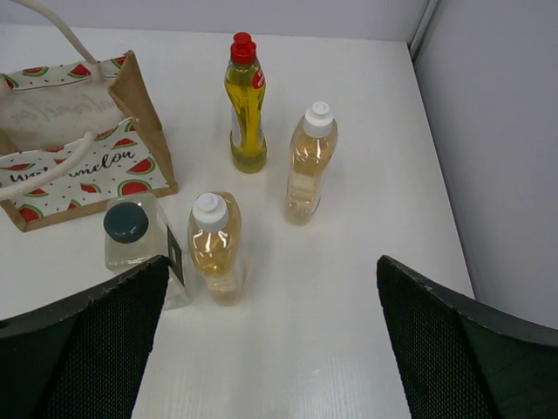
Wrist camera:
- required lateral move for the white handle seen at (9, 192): Left.
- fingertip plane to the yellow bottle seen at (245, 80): 30.0 cm.
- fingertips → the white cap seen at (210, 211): 15.7 cm.
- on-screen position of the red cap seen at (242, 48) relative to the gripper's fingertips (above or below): Above.
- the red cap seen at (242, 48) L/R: Left.
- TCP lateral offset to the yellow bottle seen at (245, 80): 3.5 cm to the left.
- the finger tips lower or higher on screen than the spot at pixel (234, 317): Higher.
